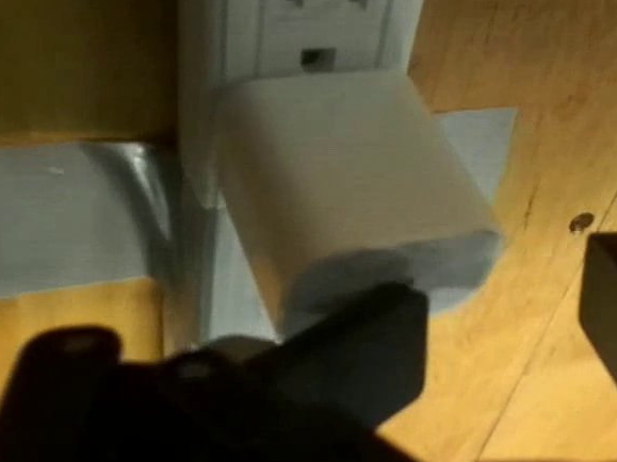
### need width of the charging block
45 mm.

